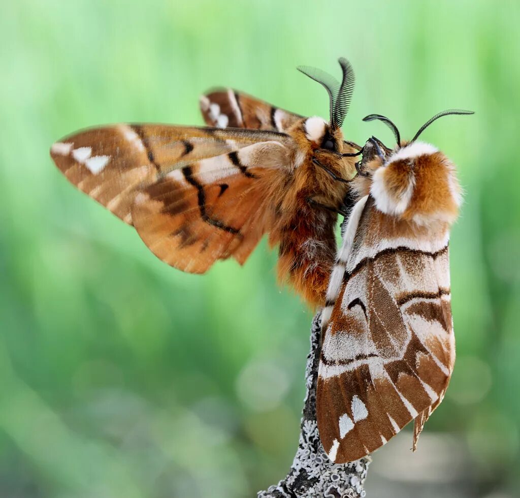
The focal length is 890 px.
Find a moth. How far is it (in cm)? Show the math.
Pixel: (389, 300)
Edges: (363, 456), (435, 115)
Span in pixels = sqrt((435 - 363)^2 + (456 - 115)^2) = 349 px
Physical span ≈ 3.6 cm
Depth = focal length * physical span / span in pixels = 890 * 3.6 / 349 = 9.2 cm
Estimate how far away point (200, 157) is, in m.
0.109
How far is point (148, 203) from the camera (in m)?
0.107
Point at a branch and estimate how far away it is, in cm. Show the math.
Pixel: (312, 452)
Edges: (314, 317), (320, 495)
Span in pixels = sqrt((320 - 314)^2 + (495 - 317)^2) = 178 px
Physical span ≈ 2.0 cm
Depth = focal length * physical span / span in pixels = 890 * 2.0 / 178 = 10.0 cm
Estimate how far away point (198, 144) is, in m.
0.109
